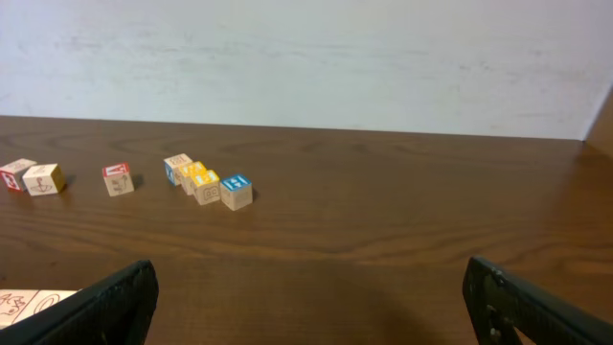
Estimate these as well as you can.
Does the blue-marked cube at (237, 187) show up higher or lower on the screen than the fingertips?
higher

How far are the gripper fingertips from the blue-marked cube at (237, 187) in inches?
approx. 11.5 in

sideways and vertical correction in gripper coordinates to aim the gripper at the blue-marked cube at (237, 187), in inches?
3.2 in to the left, then 4.0 in down

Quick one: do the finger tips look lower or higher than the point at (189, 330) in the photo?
higher

